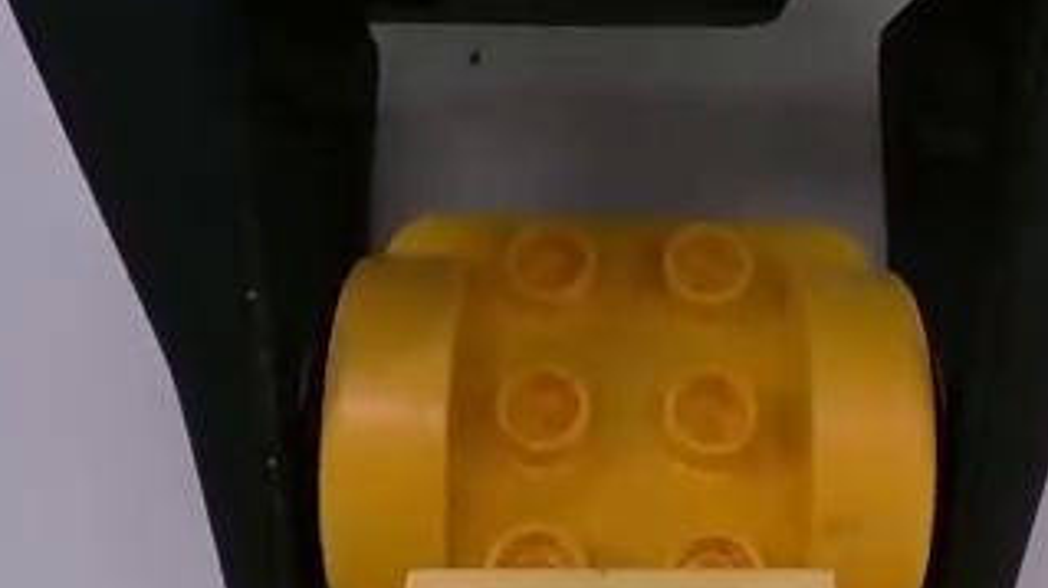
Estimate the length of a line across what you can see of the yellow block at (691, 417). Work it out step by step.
Real size ≈ 5.2 cm
Opposite edges: (327, 408), (931, 423)
Size in pixels = √((931 − 327)² + (423 − 408)²) = 604 px
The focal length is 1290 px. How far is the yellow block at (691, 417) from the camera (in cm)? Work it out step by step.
Distance from the camera = focal length × real size ÷ size in pixels = 1290 × 5.2 ÷ 604 = 11.1 cm
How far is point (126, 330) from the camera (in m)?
0.152
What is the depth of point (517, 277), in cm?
12.3
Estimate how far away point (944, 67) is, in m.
0.119
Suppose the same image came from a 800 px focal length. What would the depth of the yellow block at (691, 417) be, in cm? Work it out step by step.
Distance from the camera = focal length × real size ÷ size in pixels = 800 × 5.2 ÷ 604 = 6.9 cm
